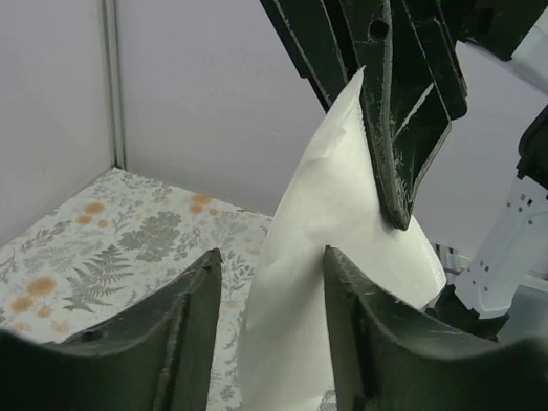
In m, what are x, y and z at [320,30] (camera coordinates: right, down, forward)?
(0.020, -0.077, 0.181)

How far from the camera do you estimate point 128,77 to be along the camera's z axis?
888 mm

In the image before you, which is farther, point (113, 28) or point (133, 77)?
point (133, 77)

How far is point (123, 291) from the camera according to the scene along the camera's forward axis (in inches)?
3.95

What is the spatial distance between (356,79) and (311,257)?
0.235 feet

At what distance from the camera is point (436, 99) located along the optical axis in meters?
0.20

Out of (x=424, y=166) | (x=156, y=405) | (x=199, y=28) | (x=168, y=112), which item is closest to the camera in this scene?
(x=156, y=405)

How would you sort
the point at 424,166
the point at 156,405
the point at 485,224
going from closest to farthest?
the point at 156,405 → the point at 424,166 → the point at 485,224

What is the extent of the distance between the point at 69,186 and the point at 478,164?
0.83 metres

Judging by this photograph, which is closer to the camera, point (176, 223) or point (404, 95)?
point (404, 95)

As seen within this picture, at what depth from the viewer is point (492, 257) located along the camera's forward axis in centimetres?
50.6

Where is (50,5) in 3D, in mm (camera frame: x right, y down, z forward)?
(-375, -335, 684)

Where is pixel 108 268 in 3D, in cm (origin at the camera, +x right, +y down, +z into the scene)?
(-28.6, 10.9, 70.8)

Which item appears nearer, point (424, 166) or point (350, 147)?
point (350, 147)

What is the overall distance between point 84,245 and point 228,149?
356mm

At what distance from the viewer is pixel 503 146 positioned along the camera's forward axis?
75.6 centimetres

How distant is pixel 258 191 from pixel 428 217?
377 mm

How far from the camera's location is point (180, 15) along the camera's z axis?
79.0cm

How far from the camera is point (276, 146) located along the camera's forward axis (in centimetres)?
87.7

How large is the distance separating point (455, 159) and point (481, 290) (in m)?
0.34

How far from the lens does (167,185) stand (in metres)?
0.94

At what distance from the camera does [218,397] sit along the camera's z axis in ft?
1.81

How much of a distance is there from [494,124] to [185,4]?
2.021 feet
